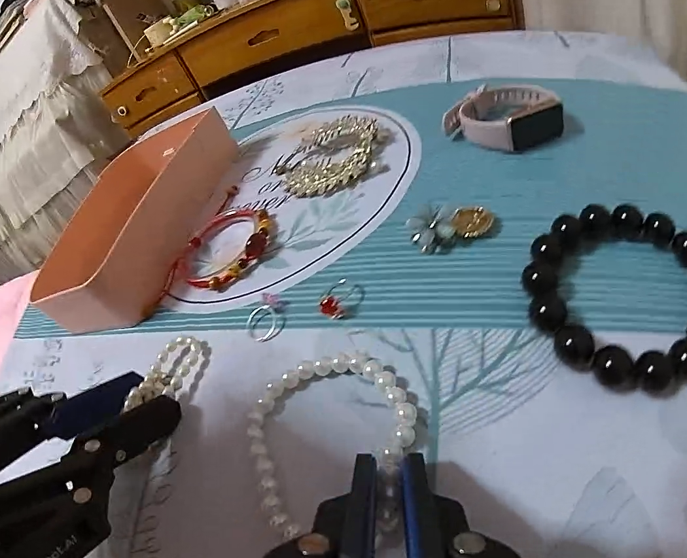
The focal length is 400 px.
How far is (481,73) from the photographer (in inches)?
11.27

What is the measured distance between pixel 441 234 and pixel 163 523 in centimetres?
18.0

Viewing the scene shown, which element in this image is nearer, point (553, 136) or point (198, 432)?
point (198, 432)

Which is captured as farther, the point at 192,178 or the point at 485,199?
the point at 192,178

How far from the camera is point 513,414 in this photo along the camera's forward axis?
0.12 m

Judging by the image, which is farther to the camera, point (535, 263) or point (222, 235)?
point (222, 235)

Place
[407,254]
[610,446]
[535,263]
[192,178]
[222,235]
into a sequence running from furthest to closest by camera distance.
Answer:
[192,178] > [222,235] > [407,254] > [535,263] > [610,446]

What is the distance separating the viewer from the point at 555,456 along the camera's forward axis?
0.347 ft

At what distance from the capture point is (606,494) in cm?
9.1

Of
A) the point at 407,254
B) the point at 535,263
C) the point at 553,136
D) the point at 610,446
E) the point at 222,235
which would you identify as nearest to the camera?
the point at 610,446

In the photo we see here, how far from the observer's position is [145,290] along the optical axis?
0.743 ft

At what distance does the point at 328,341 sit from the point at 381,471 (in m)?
0.06

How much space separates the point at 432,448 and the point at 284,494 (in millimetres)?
57

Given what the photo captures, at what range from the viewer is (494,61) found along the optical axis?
11.71 inches

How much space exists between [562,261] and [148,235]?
0.23 metres

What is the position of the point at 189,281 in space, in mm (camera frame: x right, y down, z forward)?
(-89, -1, 222)

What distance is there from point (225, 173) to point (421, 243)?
0.19 meters

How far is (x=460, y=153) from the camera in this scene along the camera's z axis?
0.22 meters

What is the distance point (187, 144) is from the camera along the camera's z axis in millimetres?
267

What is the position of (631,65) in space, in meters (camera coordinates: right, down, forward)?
(0.237, -0.207, 0.250)

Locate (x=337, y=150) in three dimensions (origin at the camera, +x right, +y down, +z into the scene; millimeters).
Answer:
(-5, -88, 264)

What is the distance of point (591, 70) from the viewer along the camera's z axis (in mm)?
254

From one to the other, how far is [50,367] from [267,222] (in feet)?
0.70
